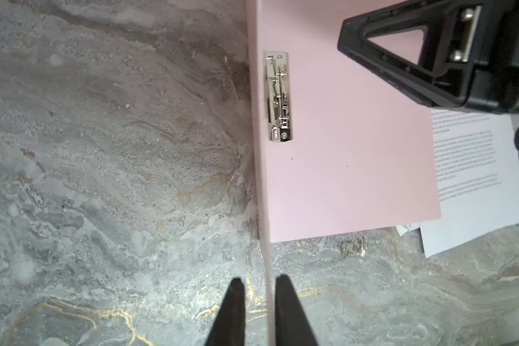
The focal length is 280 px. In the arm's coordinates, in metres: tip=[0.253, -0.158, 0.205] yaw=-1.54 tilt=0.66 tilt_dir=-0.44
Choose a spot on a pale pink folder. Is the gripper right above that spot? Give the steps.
Pale pink folder: pixel (351, 178)
Where the gripper would land: (192, 209)
Error right in the image: about 0.192 m
Error up in the image: about 0.025 m
Image right, in the arm's axes = (cos(yaw), sin(yaw)) = (cos(-1.54), sin(-1.54)) = (0.031, -1.000)
Image up, in the arm's axes = (-sin(yaw), cos(yaw)) = (1.000, 0.031)
Move = error right * image right + error up * image up = 0.192 * (0.031, -1.000) + 0.025 * (1.000, 0.031) = (0.031, -0.191) m
Target = tip + move = (0.253, -0.158) + (0.031, -0.191) = (0.284, -0.349) m
Length of the move = sqrt(0.031^2 + (-0.191)^2) = 0.193 m
Lined up (within 0.02 m)? 0.193 >= 0.02, so no
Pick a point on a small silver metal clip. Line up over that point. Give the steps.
Small silver metal clip: pixel (277, 62)
Where the gripper would land: (192, 209)
Error right in the image: about 0.092 m
Error up in the image: about 0.152 m
Image right, in the arm's axes = (cos(yaw), sin(yaw)) = (cos(-1.54), sin(-1.54)) = (0.031, -1.000)
Image up, in the arm's axes = (-sin(yaw), cos(yaw)) = (1.000, 0.031)
Move = error right * image right + error up * image up = 0.092 * (0.031, -1.000) + 0.152 * (1.000, 0.031) = (0.155, -0.087) m
Target = tip + move = (0.253, -0.158) + (0.155, -0.087) = (0.408, -0.245) m
Length of the move = sqrt(0.155^2 + (-0.087)^2) = 0.178 m
Lined up already (within 0.02 m)? 0.178 >= 0.02, so no
